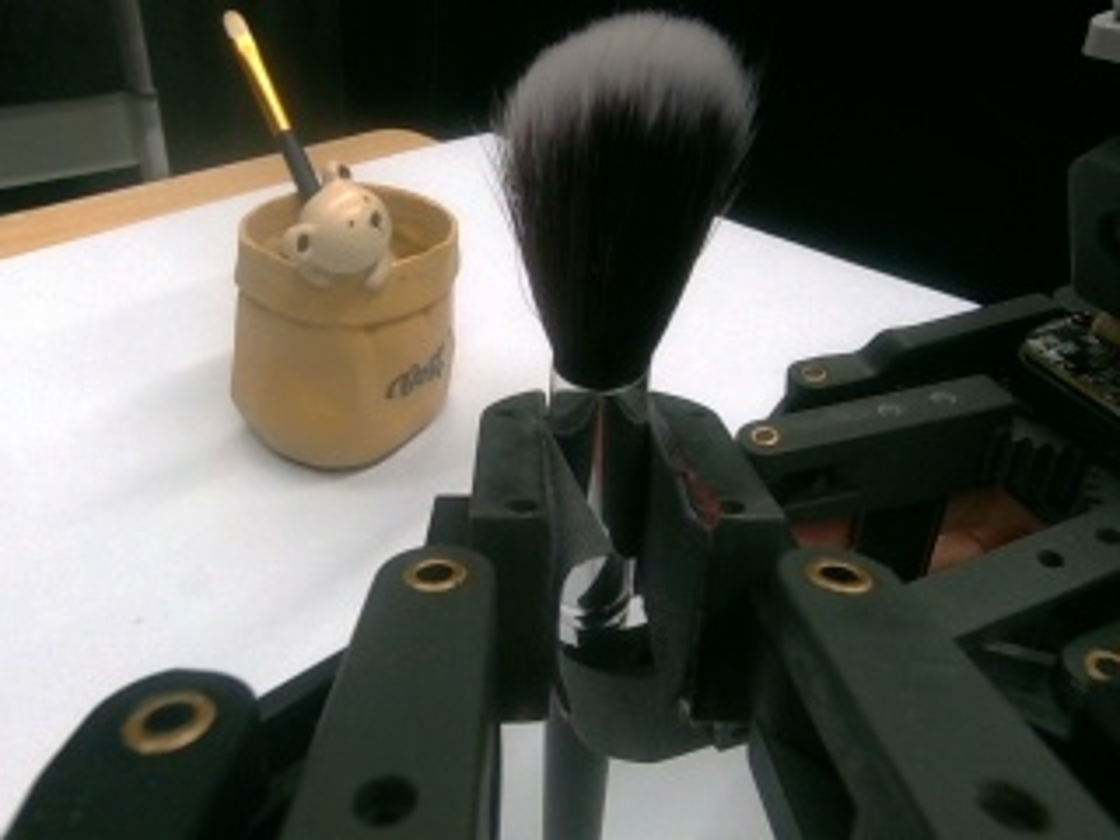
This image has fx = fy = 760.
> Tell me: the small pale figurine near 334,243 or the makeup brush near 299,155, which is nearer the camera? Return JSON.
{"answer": "small pale figurine"}
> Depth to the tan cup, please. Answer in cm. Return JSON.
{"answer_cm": 24.7}
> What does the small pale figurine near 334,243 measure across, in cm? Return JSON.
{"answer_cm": 3.1}
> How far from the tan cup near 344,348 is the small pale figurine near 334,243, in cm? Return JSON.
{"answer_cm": 4.0}
